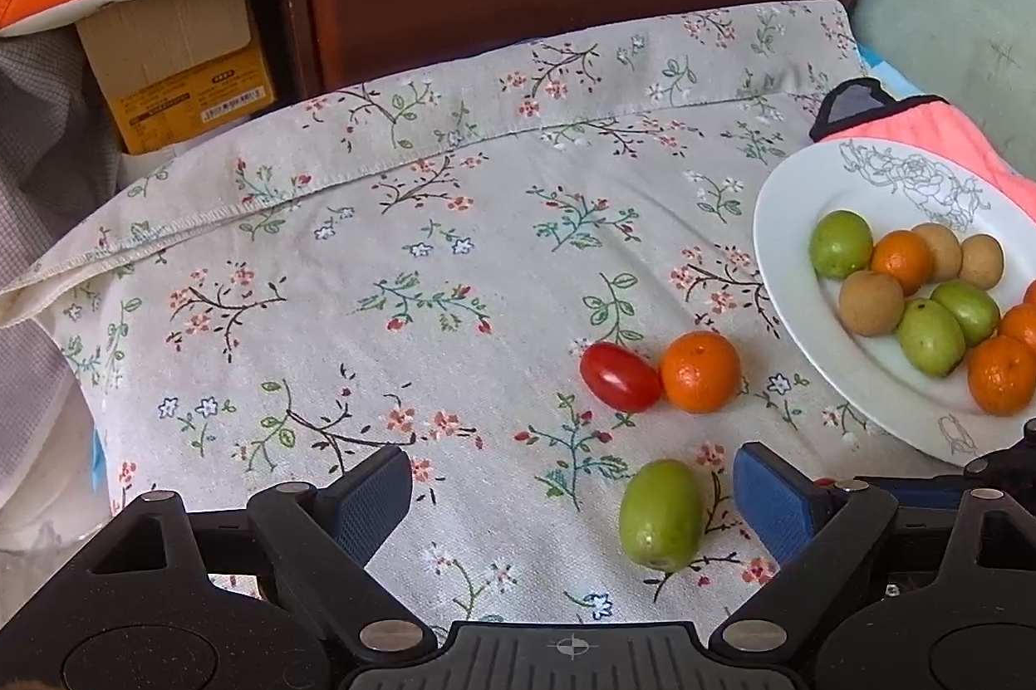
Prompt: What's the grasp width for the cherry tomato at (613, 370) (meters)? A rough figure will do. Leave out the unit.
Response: 0.02

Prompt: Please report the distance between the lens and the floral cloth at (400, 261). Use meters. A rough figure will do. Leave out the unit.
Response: 0.26

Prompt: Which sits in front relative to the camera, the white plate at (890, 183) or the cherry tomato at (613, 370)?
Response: cherry tomato

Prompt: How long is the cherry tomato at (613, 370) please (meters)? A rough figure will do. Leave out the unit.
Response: 0.03

